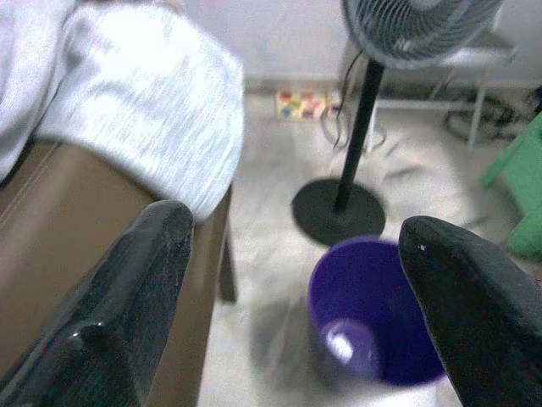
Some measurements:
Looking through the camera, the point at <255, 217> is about 106 centimetres away.
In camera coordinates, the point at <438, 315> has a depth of 8 centimetres.
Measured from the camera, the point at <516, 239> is 103 centimetres away.
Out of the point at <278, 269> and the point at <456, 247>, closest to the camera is the point at <456, 247>.
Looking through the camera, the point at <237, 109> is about 31 centimetres away.
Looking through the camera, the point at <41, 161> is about 18 centimetres away.
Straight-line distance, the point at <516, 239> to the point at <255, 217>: 79 centimetres.
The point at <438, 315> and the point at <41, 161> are 19 centimetres apart.
